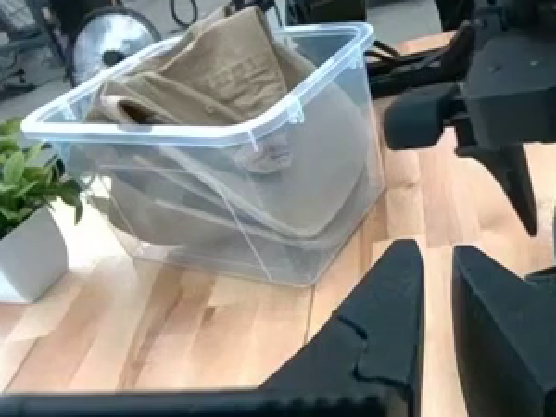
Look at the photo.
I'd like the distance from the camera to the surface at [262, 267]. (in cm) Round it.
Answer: It's roughly 54 cm from the lens.
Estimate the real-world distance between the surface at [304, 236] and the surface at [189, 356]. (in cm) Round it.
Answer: roughly 13 cm
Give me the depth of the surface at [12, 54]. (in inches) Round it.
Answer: Looks like 180 in.
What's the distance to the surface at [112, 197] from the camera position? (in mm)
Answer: Maybe 581 mm.
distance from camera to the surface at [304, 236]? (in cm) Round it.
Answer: Depth: 50 cm.
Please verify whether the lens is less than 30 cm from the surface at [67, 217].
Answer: no
